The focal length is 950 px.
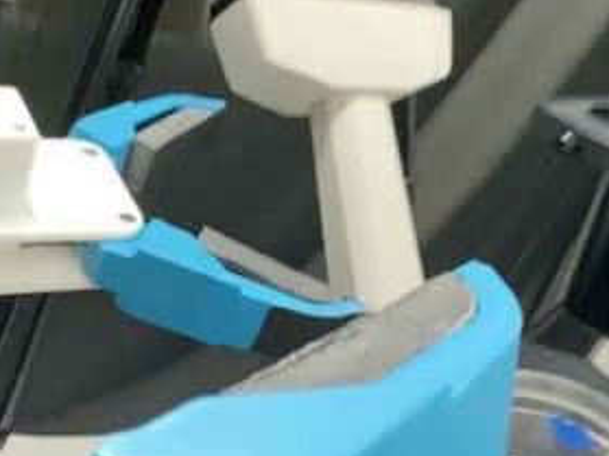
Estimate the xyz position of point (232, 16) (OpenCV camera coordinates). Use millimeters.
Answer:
(-38, -114, 505)

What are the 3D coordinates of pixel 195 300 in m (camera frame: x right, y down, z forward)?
(-0.044, 0.029, 0.391)

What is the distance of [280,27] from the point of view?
49.2cm

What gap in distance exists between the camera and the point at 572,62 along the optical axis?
47.82 inches

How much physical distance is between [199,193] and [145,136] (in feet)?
1.875

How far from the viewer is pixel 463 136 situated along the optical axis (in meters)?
1.199

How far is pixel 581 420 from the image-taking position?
437 mm

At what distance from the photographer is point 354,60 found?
0.509 m

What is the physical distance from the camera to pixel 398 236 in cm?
49.7

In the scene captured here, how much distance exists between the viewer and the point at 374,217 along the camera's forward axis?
0.497 meters

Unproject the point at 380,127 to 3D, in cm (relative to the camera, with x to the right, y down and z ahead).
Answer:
(4.2, -5.5, 51.5)

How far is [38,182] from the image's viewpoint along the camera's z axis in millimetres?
379

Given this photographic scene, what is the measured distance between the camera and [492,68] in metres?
1.148
